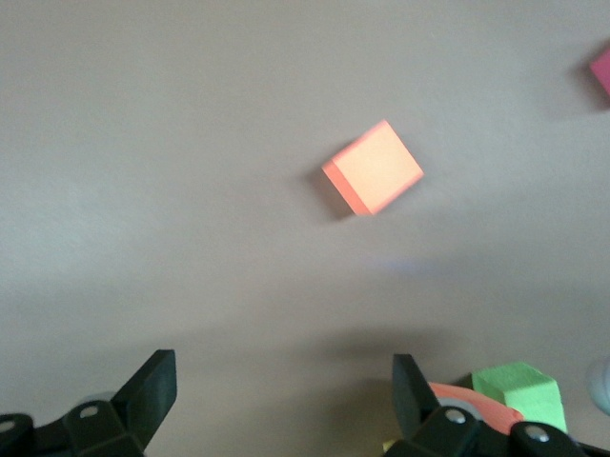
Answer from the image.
If the gripper and the green block at column 516, row 385 were listed in the camera's left-to-right order, would the green block at column 516, row 385 come last?
yes
Which would be the incorrect pick if the instruction was 'take the one on the left in this view', the orange block at column 376, row 168 or the green block at column 516, row 385?
the green block
Tearing strips off a print of this image starting at its bottom, which of the orange block at column 376, row 168 or the green block at column 516, row 385 is torn away first?
the green block
